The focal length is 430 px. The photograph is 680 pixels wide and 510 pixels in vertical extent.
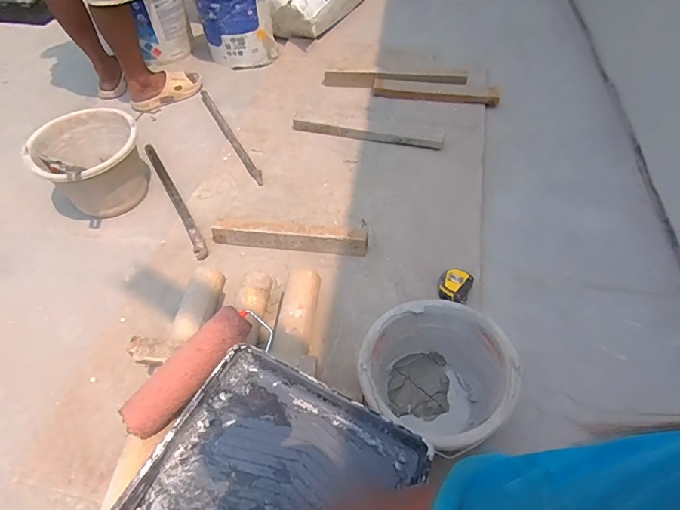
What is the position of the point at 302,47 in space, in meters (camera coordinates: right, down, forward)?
(-0.149, -0.821, 1.698)

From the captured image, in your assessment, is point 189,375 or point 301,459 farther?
point 189,375

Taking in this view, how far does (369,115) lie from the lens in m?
1.434

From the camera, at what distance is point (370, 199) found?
116.0 centimetres

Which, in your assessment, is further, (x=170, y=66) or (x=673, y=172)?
(x=170, y=66)

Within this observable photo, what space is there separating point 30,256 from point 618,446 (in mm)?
1250

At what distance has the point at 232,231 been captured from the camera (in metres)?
1.047

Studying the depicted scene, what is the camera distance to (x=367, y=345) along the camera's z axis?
2.406 feet

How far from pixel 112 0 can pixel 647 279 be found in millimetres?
1543

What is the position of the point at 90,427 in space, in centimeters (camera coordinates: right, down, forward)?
(-47.0, 32.5, 81.2)

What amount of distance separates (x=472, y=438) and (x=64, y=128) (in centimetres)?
123.1

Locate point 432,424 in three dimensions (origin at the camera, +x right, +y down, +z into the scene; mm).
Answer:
(173, 315, 800)

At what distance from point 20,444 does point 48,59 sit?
158.5 cm

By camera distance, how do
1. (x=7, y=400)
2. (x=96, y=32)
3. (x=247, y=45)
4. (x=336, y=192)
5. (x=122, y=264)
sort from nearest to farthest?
1. (x=7, y=400)
2. (x=122, y=264)
3. (x=336, y=192)
4. (x=96, y=32)
5. (x=247, y=45)

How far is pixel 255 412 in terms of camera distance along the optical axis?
528mm

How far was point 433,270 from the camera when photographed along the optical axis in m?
1.004

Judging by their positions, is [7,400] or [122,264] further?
[122,264]

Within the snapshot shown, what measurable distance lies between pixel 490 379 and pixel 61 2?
5.272 ft

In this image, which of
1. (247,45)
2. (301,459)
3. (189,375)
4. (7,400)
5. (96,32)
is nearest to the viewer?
(301,459)

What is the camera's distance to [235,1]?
4.873ft

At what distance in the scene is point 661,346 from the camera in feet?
2.872

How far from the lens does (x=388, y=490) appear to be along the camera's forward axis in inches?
19.82

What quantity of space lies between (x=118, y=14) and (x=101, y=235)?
66.5cm
